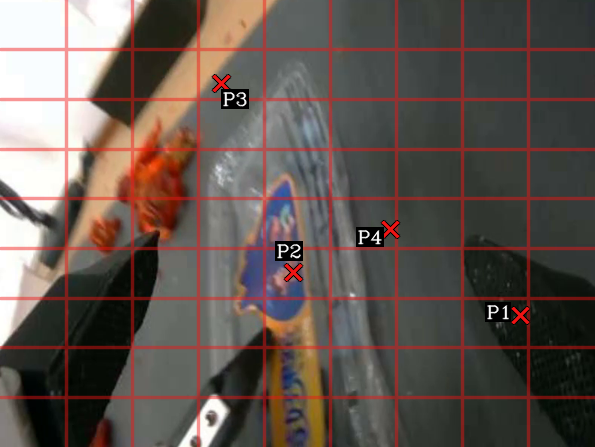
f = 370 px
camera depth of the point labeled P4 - 20.2 centimeters
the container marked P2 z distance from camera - 23.4 centimeters
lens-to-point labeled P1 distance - 9.7 centimeters
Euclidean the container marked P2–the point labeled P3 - 25.5 centimeters
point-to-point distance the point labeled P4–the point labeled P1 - 10.6 centimeters
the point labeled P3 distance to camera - 42.5 centimeters
